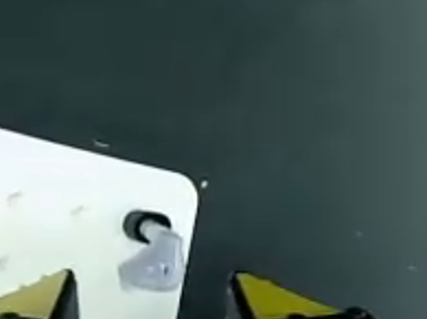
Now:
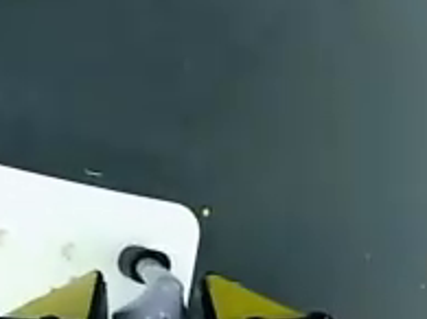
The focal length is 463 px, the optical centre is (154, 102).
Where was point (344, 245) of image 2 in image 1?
[337, 222]
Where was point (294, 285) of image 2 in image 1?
[289, 257]
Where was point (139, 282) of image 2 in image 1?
[141, 241]
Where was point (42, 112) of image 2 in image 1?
[57, 87]
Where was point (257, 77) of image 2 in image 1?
[254, 61]
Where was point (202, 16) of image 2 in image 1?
[204, 4]
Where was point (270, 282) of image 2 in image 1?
[266, 253]
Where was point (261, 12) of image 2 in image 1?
[259, 1]
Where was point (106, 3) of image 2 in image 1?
out of view
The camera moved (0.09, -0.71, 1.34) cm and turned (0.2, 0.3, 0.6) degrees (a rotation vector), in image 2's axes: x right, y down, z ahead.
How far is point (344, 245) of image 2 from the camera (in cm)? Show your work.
In image 1: (337, 222)
Lens distortion: too large to triangulate
Depth ~ 17.6 cm
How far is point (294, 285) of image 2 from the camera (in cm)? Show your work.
In image 1: (289, 257)
Lens distortion: too large to triangulate
Depth ~ 16.2 cm
